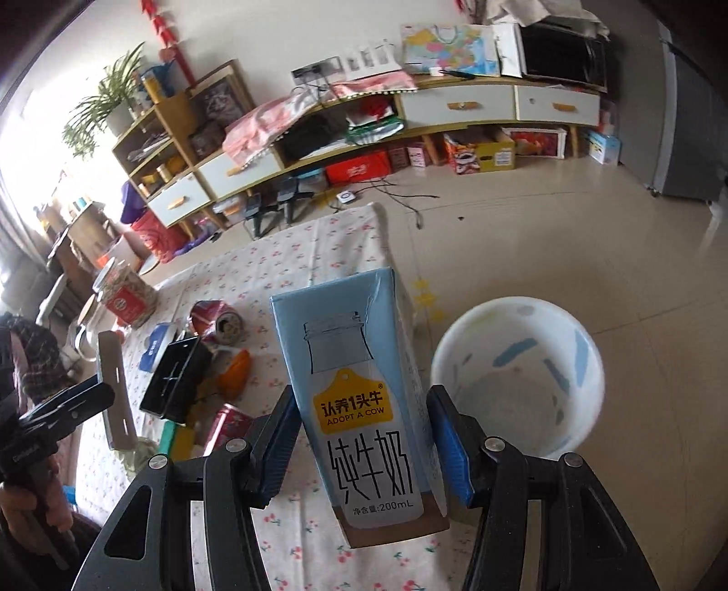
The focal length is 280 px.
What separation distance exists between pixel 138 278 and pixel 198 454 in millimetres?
444

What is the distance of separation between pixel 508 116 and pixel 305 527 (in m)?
1.357

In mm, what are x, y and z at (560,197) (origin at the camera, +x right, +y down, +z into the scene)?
(727, -460, 791)

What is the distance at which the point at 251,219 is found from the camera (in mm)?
1148

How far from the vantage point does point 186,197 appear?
1.070 meters

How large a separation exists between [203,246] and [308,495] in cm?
148.7

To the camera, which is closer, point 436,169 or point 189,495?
point 189,495

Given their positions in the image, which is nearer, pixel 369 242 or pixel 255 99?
pixel 369 242

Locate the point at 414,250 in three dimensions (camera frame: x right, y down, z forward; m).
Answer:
(0.145, -0.209, 0.818)

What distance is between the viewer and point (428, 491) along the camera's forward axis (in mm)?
88

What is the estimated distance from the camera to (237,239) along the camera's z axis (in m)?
1.207

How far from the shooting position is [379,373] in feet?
0.307

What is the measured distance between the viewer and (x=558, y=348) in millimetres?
287

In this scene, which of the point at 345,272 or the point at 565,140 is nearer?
the point at 345,272

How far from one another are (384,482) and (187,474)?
0.222 feet

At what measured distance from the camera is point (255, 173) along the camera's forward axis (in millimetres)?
1044

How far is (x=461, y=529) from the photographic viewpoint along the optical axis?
175 millimetres
